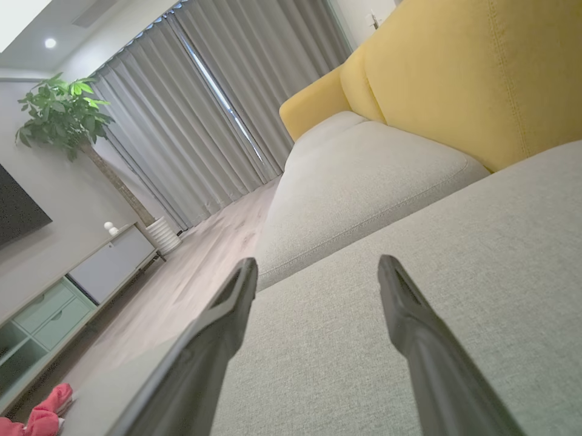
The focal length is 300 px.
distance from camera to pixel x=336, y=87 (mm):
2563
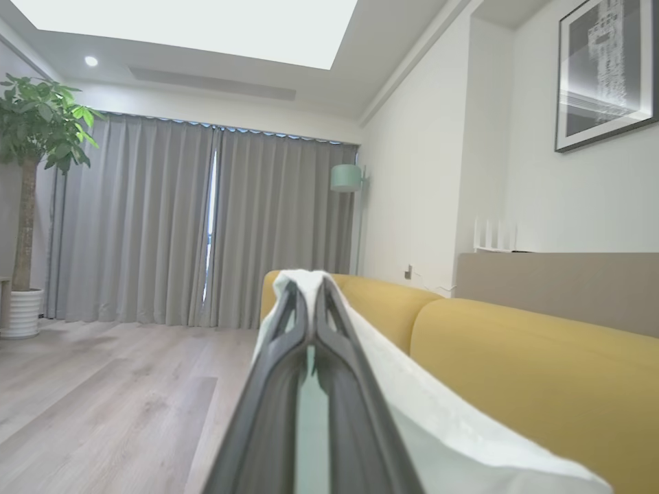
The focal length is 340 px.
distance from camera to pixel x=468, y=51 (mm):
1846
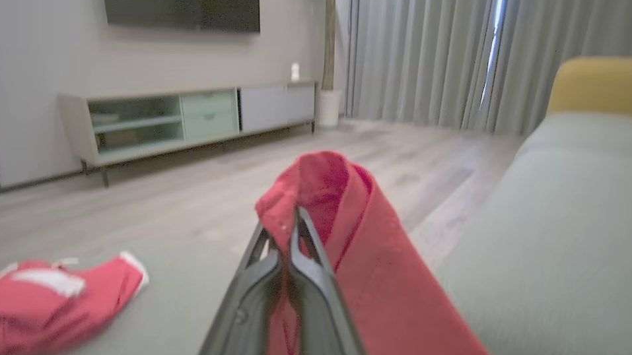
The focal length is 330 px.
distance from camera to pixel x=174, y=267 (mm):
435
